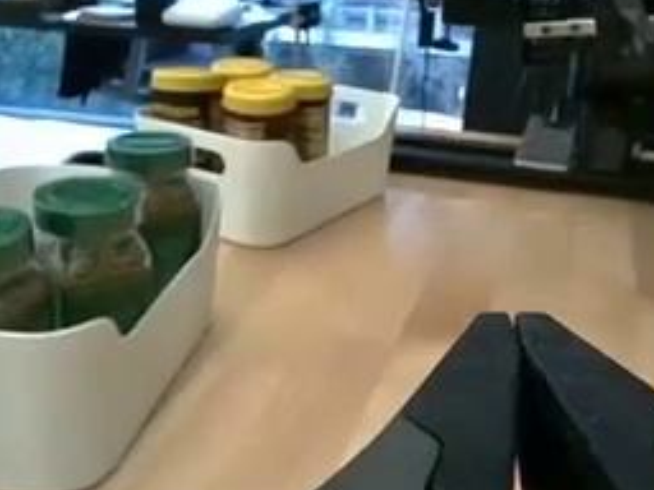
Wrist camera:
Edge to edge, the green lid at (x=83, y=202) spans 41 millimeters.
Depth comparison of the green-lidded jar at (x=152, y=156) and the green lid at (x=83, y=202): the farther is the green-lidded jar.
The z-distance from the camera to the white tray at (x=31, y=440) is 321 millimeters.
